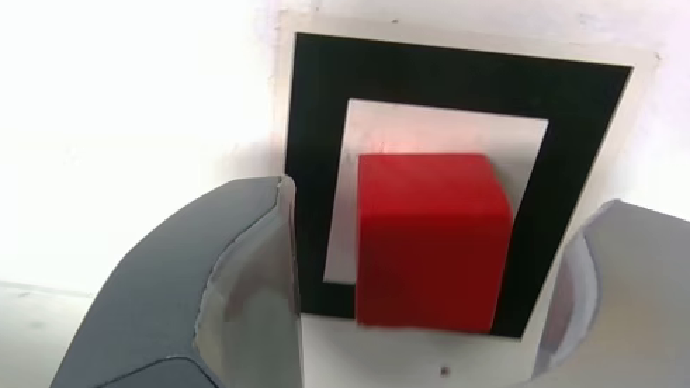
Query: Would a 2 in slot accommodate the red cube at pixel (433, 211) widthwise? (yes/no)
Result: Yes
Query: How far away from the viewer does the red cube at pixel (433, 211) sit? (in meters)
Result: It's about 0.147 m away.
